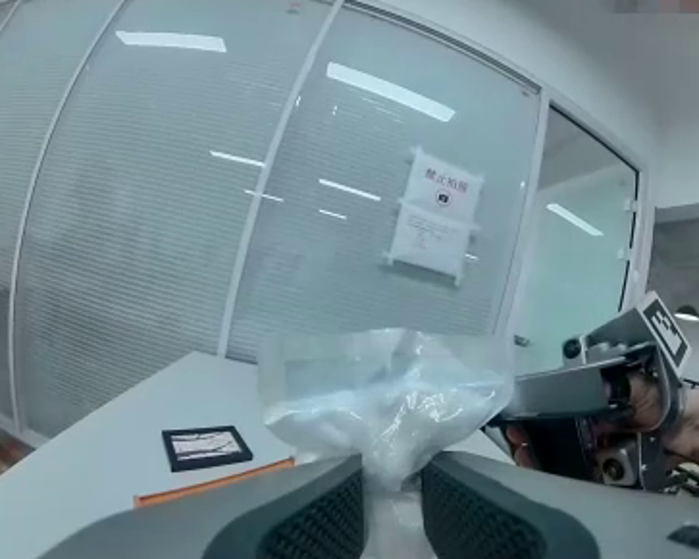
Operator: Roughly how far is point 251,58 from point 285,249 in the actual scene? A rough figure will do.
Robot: 833 mm.
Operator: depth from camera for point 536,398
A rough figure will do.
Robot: 145 mm.
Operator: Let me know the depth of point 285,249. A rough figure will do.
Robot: 1085 mm.
